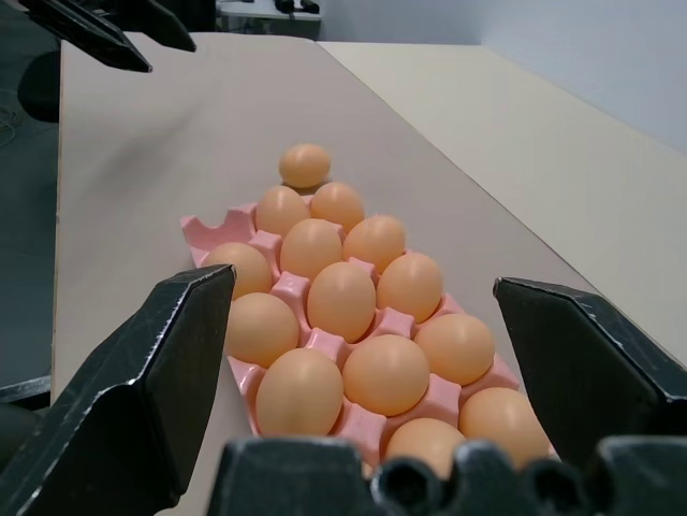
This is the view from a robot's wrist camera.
Between pixel (77, 223) and pixel (60, 331), the one that lies farther from the camera is pixel (77, 223).
When pixel (497, 262) and pixel (331, 432) are compared by distance to the camera, the closer is pixel (331, 432).
Seen from the camera, pixel (74, 345) lies at a depth of 9.1 in.
The direct distance between pixel (60, 331) and pixel (99, 155) works out to 8.2 in.
The picture puts pixel (397, 139) at a depth of 19.6 in.
Pixel (99, 155) sits 15.1 in from the camera.
From pixel (331, 432) to pixel (77, 223) it is 9.6 in.
